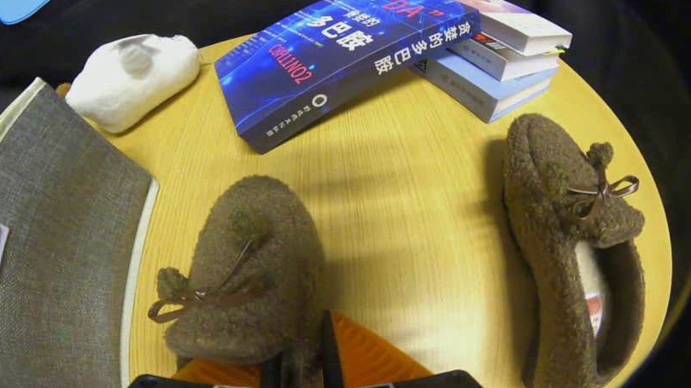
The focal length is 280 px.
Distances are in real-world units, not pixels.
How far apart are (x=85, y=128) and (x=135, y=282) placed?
0.526ft

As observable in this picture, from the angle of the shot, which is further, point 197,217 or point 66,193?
point 197,217

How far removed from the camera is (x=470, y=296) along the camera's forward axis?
0.16 m

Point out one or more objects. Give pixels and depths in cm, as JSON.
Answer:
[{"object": "round wood table", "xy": [407, 227], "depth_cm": 19.6}]

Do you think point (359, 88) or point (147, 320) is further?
point (359, 88)

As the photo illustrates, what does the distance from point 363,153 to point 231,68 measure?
0.623ft

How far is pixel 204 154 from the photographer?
26.0 centimetres

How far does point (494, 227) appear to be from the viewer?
18.8cm

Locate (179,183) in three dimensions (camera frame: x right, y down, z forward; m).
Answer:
(-0.162, -0.013, 0.242)

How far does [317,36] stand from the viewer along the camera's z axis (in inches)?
9.38

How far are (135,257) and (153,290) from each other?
0.140 ft

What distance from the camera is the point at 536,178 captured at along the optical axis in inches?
5.54

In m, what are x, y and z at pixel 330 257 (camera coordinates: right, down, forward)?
(-0.009, 0.050, 0.187)

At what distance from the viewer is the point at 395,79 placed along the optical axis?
0.30 meters

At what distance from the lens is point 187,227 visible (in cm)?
21.2

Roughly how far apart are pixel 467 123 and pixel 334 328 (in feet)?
0.78

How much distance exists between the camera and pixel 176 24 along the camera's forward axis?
38.2 cm

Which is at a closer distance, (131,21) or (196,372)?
(196,372)
